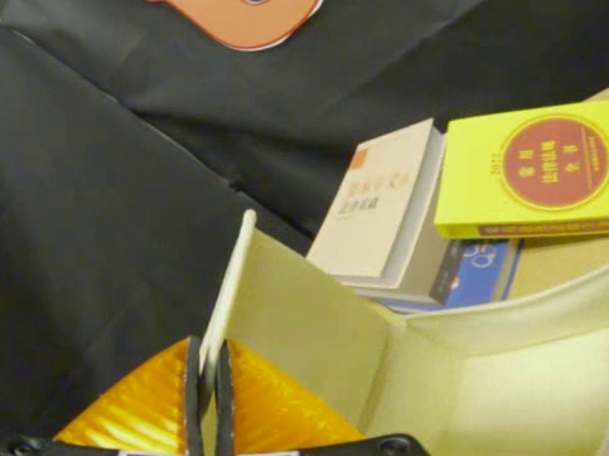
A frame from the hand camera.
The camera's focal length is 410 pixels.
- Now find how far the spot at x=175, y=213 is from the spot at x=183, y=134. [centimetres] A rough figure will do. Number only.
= 21
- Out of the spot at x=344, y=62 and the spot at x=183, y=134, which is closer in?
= spot at x=344, y=62
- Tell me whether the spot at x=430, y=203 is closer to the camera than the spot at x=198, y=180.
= yes
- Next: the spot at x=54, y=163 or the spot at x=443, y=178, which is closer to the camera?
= spot at x=443, y=178
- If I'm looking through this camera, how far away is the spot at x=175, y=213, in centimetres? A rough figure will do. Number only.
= 87
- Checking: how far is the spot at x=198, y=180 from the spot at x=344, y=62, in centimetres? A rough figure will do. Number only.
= 46
